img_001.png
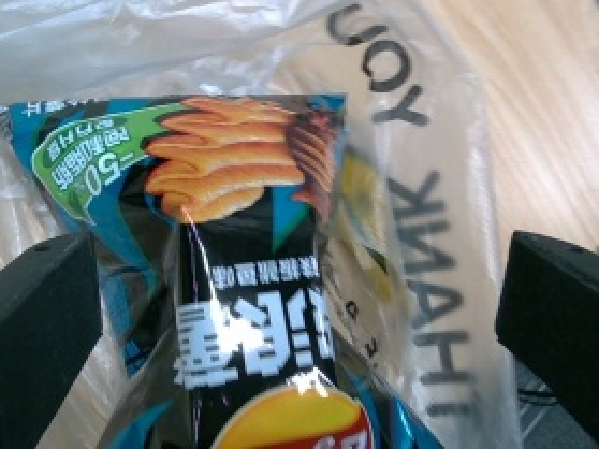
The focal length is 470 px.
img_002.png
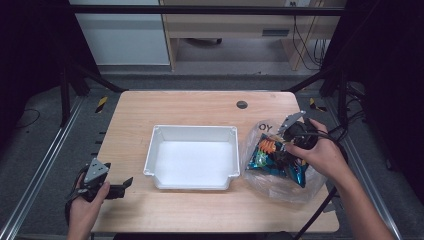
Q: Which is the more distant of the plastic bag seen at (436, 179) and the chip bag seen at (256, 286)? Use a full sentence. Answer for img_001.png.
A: Of the two, the plastic bag seen at (436, 179) and the chip bag seen at (256, 286), the farther is the plastic bag.
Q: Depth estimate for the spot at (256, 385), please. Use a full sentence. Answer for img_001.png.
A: The camera is separated from the spot at (256, 385) by 13.3 centimeters.
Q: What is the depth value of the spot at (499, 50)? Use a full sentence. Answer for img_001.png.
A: The distance between the lens and the spot at (499, 50) is 33.9 centimeters.
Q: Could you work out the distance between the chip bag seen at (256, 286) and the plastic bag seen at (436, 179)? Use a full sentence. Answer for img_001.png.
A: A straight line from the chip bag seen at (256, 286) to the plastic bag seen at (436, 179) would be 13.3 centimeters long.
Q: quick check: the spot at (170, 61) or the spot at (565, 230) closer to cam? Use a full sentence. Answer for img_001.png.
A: When the spot at (170, 61) and the spot at (565, 230) are compared by distance to the camera, the closer is the spot at (170, 61).
